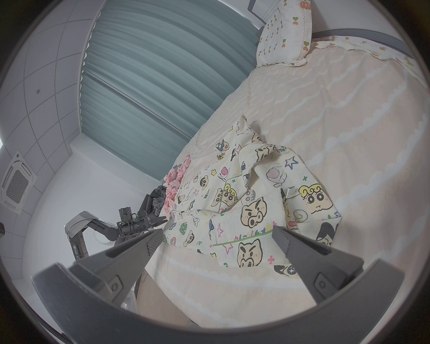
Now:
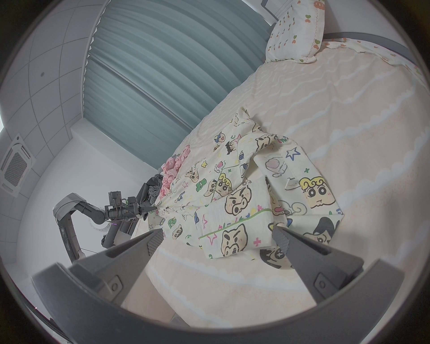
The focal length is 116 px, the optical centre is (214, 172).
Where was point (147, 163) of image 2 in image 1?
[148, 174]
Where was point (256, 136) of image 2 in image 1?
[255, 146]
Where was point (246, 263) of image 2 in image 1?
[256, 268]
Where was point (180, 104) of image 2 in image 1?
[177, 114]
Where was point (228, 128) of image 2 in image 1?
[229, 136]
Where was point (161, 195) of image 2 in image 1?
[166, 207]
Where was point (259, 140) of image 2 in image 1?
[259, 151]
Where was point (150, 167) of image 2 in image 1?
[152, 178]
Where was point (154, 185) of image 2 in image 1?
[158, 197]
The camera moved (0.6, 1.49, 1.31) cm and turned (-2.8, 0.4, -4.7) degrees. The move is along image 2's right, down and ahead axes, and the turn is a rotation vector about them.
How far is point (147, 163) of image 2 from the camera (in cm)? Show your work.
Same point in image 1: (148, 174)
Lens distortion: too large to triangulate
Depth by eye ≈ 251.8 cm
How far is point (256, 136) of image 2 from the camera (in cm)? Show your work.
Same point in image 1: (255, 146)
Lens distortion: small
Corrected for the turn = (255, 146) rotated by (2.8, -0.4, 4.7) degrees = (257, 144)
Parallax in y = 144 - 136 = 8 px, too small to triangulate
Depth by eye ≈ 20.4 cm
